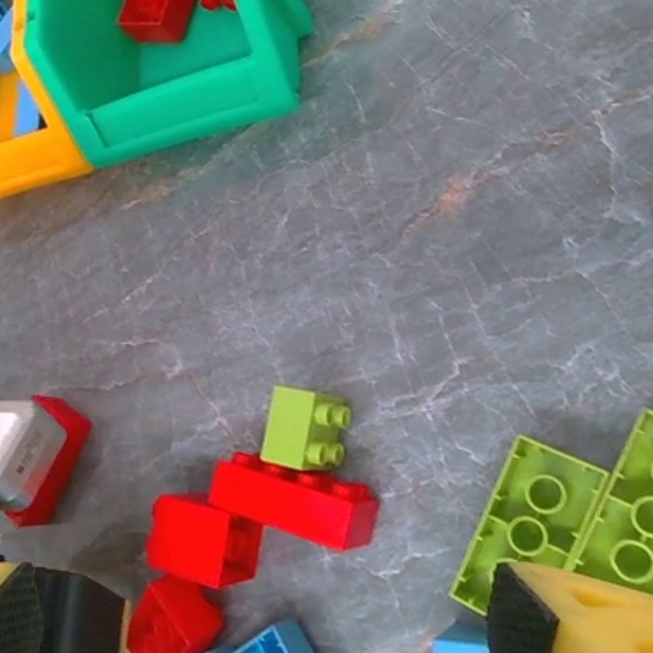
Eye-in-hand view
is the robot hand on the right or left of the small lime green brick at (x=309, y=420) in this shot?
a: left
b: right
a
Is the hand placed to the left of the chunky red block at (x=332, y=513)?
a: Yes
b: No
a
